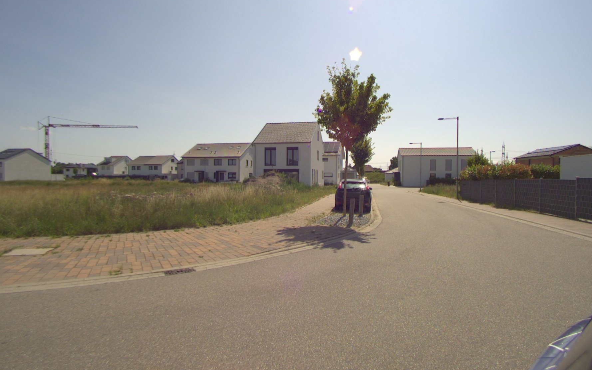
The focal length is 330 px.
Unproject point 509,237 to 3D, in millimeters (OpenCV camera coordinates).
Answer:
(5473, 1300, 8532)

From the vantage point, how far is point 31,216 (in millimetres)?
8675

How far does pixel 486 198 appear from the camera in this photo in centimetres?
2120

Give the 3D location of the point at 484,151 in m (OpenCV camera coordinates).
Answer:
(30.36, -5.23, 53.22)

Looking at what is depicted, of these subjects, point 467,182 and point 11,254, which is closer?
point 11,254

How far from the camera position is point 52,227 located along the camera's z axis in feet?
28.1

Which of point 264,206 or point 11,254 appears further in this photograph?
point 264,206

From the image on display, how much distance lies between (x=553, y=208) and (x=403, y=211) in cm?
596

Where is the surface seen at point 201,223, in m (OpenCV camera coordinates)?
(-2.86, 1.13, 10.06)

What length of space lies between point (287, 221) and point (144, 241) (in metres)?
4.82

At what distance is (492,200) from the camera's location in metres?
20.3

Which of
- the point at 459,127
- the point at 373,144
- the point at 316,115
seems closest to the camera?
the point at 316,115

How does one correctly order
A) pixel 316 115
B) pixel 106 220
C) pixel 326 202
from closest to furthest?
pixel 106 220
pixel 316 115
pixel 326 202

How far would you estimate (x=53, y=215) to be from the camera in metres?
9.13

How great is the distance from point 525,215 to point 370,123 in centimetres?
720

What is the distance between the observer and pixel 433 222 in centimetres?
1177

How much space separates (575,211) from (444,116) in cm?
1626

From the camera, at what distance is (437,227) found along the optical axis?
10.5 m

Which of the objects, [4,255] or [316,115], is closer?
[4,255]

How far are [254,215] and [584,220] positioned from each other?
11295 millimetres

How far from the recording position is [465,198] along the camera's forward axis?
24.2 meters

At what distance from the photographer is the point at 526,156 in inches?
2812

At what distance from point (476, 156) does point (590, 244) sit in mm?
50598
